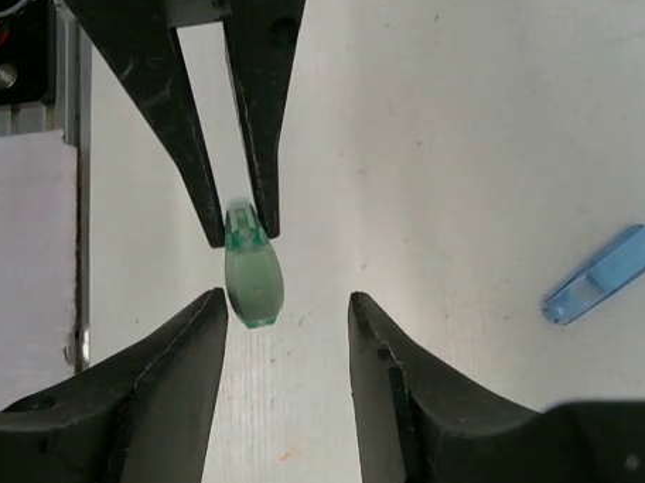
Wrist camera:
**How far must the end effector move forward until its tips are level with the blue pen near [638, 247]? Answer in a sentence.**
It's 13.7 centimetres.

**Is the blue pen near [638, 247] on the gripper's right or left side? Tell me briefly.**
Should be right.

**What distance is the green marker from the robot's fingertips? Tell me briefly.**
1.4 centimetres, roughly.

